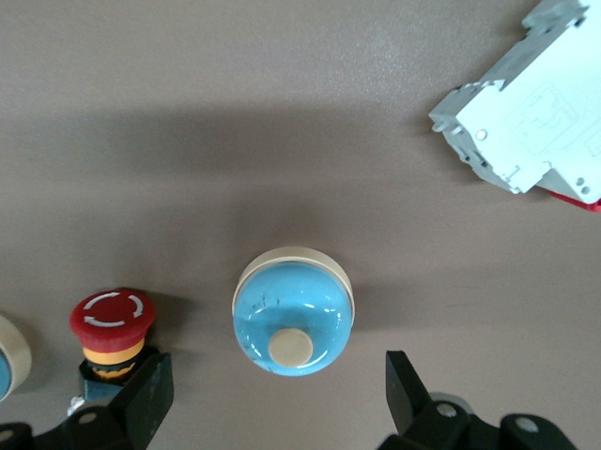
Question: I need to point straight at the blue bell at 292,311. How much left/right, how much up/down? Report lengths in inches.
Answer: right: 0.2, then up: 0.8

